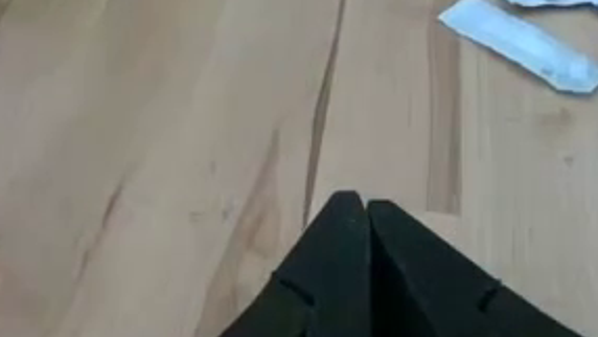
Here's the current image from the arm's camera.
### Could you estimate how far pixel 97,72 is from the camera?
Depth: 8.9in.

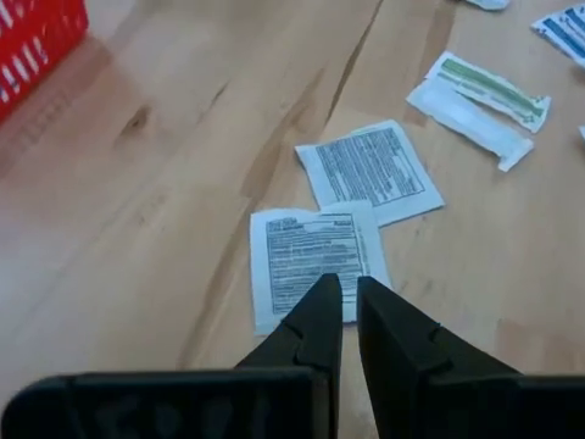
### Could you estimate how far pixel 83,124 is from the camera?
Depth: 7.4in.

